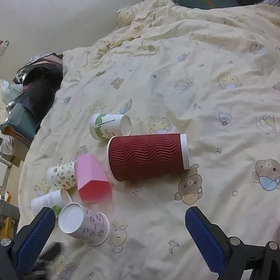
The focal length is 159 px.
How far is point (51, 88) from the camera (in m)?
1.00
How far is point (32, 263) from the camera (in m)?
0.07
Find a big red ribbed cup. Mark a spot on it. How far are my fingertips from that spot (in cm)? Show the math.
Where the fingertips would meet: at (121, 207), depth ≈ 12.9 cm
Big red ribbed cup: at (148, 156), depth ≈ 23.7 cm
Forward = object depth − fingertip depth = 23.7 − 12.9 = 10.8 cm
Right of the fingertips ≈ 4.2 cm
Down from the fingertips ≈ -4.7 cm
Distance = √(forward² + right² + down²) = √(10.8² + 4.2² + (-4.7)²) = 12.5 cm
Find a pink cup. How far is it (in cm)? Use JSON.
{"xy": [91, 181], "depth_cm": 27.8}
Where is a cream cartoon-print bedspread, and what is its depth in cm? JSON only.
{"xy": [229, 95], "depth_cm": 25.0}
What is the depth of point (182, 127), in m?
0.29
